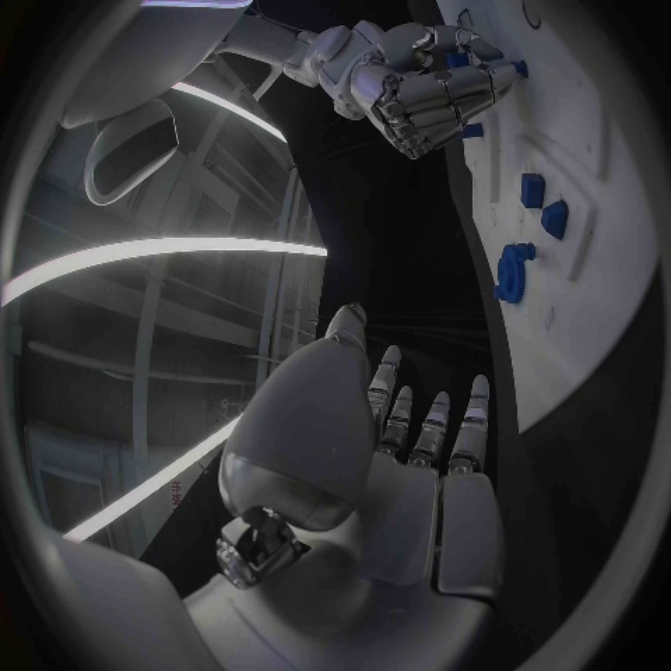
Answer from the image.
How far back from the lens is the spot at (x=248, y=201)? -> approx. 2031 mm
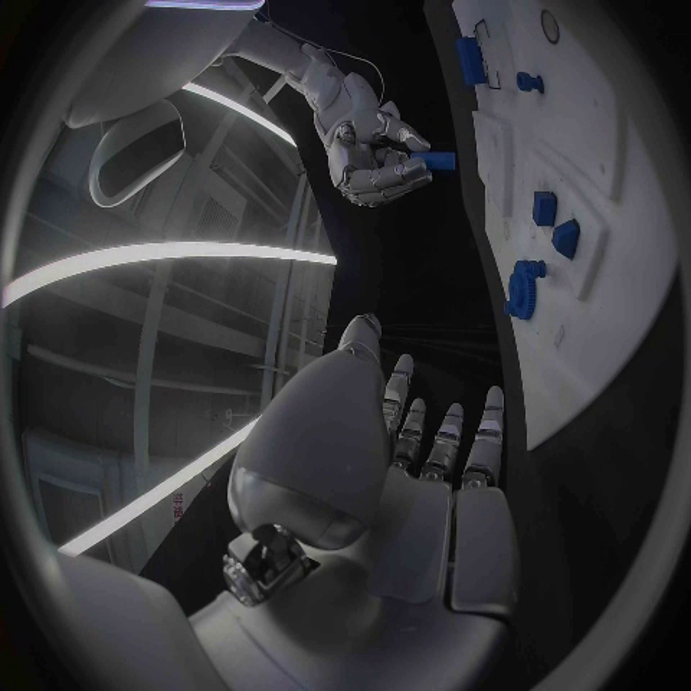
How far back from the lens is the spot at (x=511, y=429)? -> approx. 235 mm
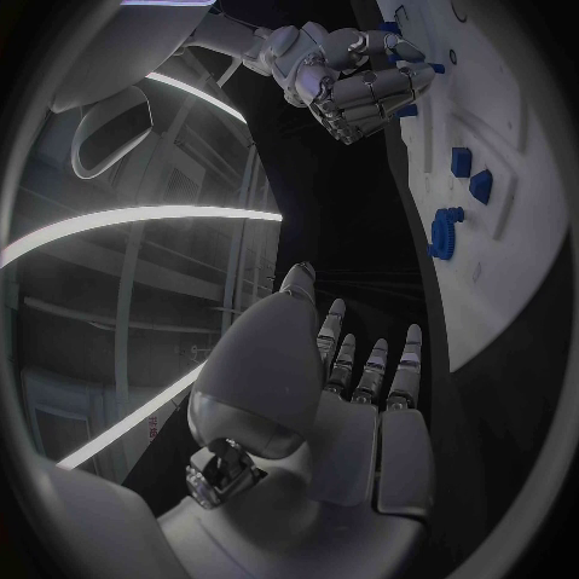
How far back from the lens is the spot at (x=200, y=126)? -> approx. 1811 mm
